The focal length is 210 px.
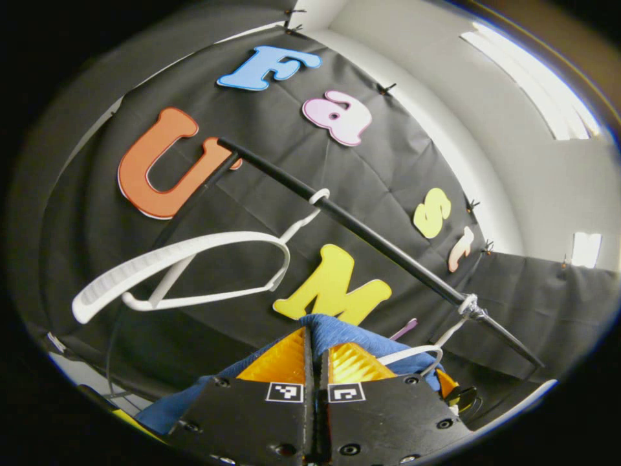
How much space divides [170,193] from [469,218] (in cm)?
123.8

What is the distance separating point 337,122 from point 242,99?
0.290m

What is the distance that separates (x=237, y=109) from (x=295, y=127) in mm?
175

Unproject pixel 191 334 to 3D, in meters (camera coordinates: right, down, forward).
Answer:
(-0.343, 0.326, 0.455)

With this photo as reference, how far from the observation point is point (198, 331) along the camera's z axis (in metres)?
0.461

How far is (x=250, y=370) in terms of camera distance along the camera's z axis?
2.97 inches

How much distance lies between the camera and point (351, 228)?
214 millimetres

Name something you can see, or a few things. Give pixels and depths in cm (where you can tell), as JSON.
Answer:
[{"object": "black rail", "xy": [356, 226], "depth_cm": 21.1}, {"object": "blue garment", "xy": [339, 330]}, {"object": "bare white hanger", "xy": [176, 272]}]

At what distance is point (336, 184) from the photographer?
56.3 cm

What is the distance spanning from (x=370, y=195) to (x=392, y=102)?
48.0cm

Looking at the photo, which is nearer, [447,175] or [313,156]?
[313,156]

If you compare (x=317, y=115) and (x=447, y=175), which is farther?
(x=447, y=175)

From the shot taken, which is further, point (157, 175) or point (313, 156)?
point (313, 156)

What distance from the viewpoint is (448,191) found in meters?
0.757

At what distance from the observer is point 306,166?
0.529m

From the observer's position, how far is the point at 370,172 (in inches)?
23.64

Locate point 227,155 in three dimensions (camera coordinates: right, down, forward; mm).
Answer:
(-204, -217, 446)

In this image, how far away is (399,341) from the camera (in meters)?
0.730
